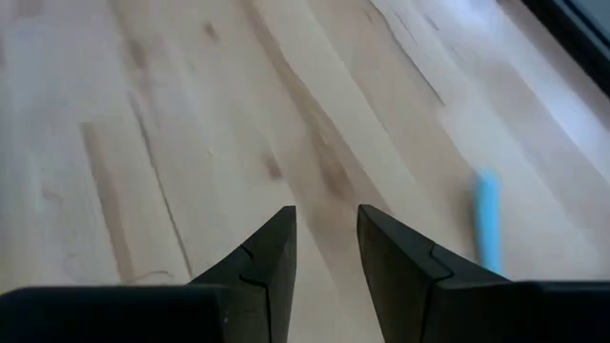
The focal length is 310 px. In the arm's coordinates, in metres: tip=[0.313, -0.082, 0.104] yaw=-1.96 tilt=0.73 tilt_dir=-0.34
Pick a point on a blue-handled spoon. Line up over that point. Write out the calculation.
Blue-handled spoon: at (488, 232)
Going straight down, the gripper lands at: (324, 259)
Error right in the image ≈ 0.122 m
Error up in the image ≈ 0.019 m
Image right, in the arm's axes = (cos(yaw), sin(yaw)) = (cos(-1.96), sin(-1.96)) = (-0.379, -0.925)
Image up, in the arm's axes = (-sin(yaw), cos(yaw)) = (0.925, -0.379)
Move = error right * image right + error up * image up = 0.122 * (-0.379, -0.925) + 0.019 * (0.925, -0.379) = (-0.029, -0.120) m
New position = tip + move = (0.313, -0.082) + (-0.029, -0.120) = (0.284, -0.202) m
Distance to move = sqrt((-0.029)^2 + (-0.120)^2) = 0.123 m
Lined up before moving (within 0.02 m)? 0.123 >= 0.02, so no
